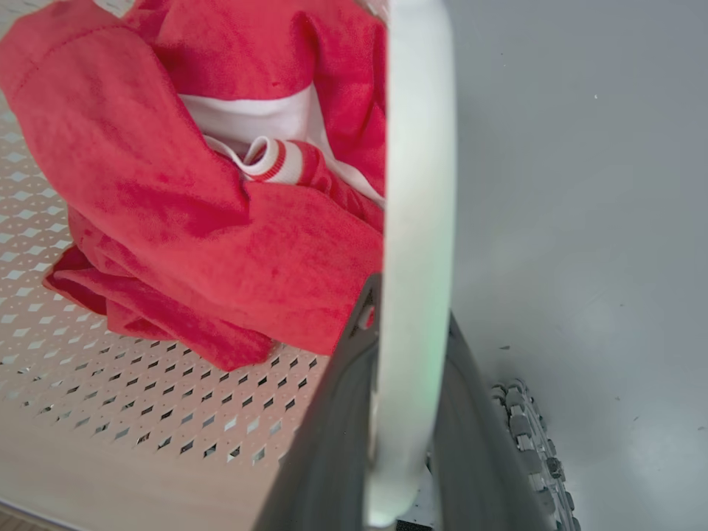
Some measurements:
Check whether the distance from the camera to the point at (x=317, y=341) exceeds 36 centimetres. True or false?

False.

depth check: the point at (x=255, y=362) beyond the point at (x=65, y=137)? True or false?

True.

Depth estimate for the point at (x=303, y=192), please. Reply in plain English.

The depth is 14.8 centimetres.

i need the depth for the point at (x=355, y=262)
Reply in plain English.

The camera is 15.2 centimetres from the point at (x=355, y=262).

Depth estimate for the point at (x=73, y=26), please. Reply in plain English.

About 14.7 centimetres.

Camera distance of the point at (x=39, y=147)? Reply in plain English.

The point at (x=39, y=147) sits about 15.1 centimetres away.

